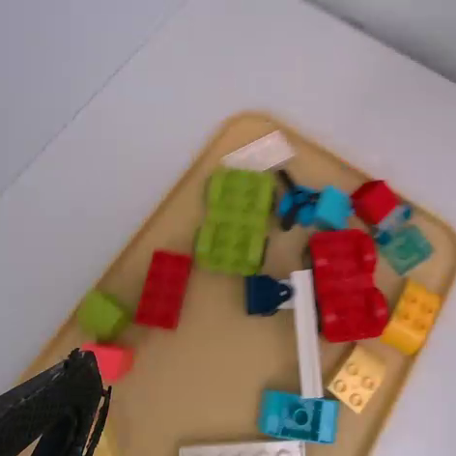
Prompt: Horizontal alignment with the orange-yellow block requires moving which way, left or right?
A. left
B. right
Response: B. right

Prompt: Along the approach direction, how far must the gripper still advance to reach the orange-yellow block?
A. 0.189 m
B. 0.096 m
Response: A. 0.189 m

